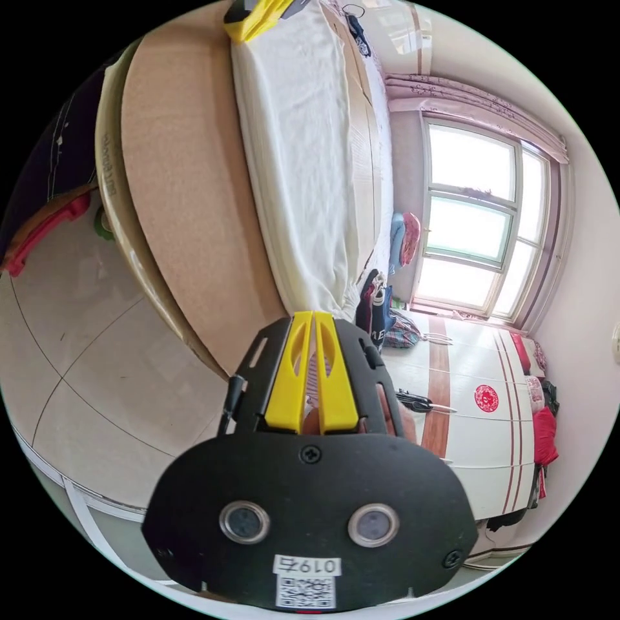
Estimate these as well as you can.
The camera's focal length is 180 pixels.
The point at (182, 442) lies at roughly 0.9 m from the camera.
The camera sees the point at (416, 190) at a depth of 2.4 m.
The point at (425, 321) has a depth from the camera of 3.2 m.
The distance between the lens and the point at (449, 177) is 2.2 m.
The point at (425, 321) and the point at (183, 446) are 4.0 m apart.
